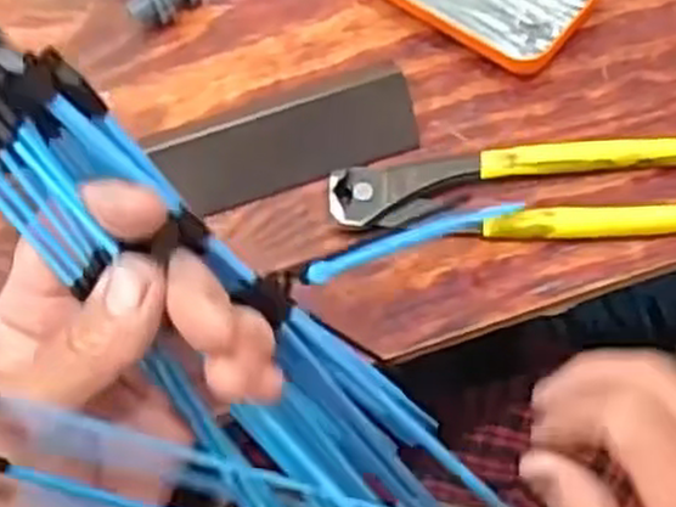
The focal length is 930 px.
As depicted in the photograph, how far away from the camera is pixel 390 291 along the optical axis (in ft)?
1.411

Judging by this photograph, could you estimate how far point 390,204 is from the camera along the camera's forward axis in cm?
43.2

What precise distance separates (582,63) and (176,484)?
293mm

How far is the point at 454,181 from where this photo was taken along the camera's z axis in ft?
1.437

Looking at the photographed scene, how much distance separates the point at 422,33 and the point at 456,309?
0.511 ft

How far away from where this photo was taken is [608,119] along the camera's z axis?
17.92 inches

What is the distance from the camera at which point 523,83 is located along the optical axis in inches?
18.53

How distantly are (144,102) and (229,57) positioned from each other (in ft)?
0.164

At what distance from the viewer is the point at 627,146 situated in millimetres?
430

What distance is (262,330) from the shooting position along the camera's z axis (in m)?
0.285

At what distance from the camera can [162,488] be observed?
322 millimetres

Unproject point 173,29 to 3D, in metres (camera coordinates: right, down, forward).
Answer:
(-0.086, -0.120, 0.518)

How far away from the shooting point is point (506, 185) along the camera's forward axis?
1.424 feet

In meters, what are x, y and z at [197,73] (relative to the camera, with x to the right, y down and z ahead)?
(-0.071, -0.094, 0.504)

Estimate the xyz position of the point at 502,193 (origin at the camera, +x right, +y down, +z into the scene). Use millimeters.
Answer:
(79, -28, 434)
